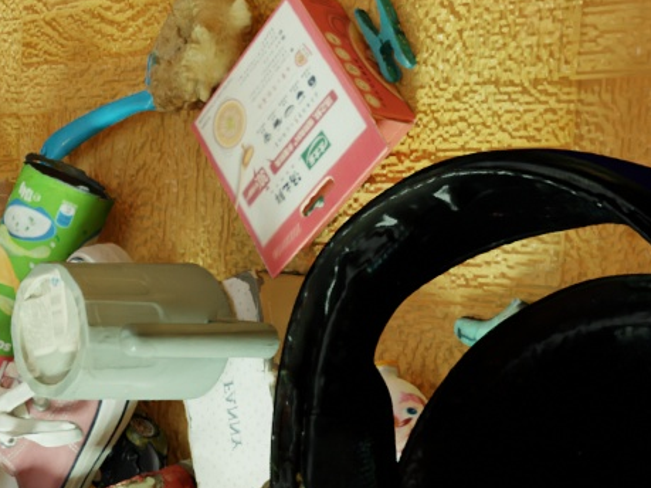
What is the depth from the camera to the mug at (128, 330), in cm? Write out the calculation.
Edges: (11, 333), (277, 335)
True size across the line of sight ≈ 15.3 cm
Apparent size = √((277 − 11)² + (335 − 333)²) = 266 px
Focal length ≈ 1300 px
Distance = focal length × true size / apparent size = 1300 × 15.3 / 266 = 74.8 cm
